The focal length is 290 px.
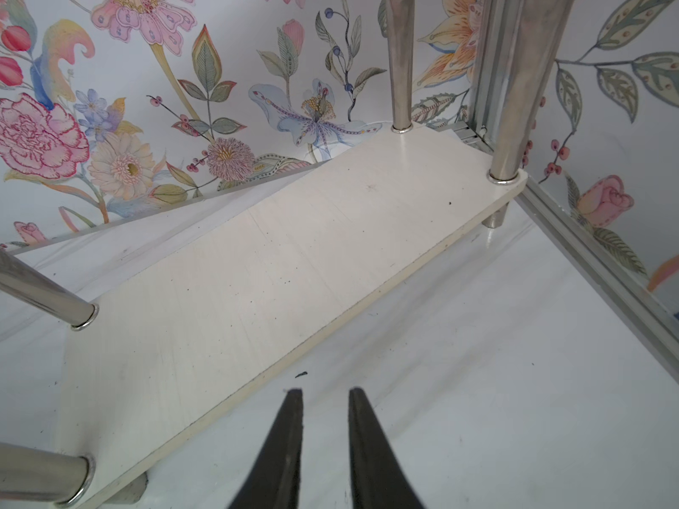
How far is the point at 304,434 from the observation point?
0.863 feet

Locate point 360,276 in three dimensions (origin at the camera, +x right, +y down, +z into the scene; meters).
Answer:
(0.019, 0.018, 0.274)

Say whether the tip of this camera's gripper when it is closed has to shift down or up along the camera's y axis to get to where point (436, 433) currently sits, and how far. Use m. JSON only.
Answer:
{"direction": "down", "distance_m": 0.092}

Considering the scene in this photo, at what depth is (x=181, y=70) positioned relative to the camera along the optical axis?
1.369 feet

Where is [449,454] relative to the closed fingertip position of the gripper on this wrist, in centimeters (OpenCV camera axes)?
(9.3, 10.2, 14.3)

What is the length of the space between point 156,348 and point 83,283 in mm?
295

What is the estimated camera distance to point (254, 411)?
28.2cm

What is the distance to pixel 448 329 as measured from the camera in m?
0.296

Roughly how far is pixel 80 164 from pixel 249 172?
0.984 feet

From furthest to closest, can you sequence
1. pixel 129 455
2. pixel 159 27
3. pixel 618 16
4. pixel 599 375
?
pixel 159 27
pixel 618 16
pixel 599 375
pixel 129 455

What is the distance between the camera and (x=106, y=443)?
0.731 ft

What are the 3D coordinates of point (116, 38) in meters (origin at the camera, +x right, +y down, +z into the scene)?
(-0.320, -0.290, 0.375)

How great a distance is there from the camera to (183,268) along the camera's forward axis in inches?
12.71

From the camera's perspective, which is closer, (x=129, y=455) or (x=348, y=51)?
(x=129, y=455)

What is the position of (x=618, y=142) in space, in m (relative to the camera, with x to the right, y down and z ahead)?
(0.297, -0.113, 0.318)

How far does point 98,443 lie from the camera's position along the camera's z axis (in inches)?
8.81

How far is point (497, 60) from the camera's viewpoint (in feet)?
1.472

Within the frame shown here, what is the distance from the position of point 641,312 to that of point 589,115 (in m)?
0.209

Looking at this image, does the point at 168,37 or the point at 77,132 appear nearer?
the point at 168,37

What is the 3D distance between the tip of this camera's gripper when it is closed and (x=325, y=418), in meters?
0.196

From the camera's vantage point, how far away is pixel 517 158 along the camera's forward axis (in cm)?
29.0

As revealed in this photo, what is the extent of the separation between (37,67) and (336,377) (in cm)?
58.2

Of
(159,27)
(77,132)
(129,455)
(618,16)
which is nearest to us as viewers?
(129,455)

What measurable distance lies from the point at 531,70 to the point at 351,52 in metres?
0.295

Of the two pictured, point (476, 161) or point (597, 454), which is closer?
point (597, 454)

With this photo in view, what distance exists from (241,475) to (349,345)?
0.467 feet

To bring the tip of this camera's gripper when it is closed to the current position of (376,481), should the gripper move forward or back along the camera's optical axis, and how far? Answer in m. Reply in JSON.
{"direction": "back", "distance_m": 0.035}
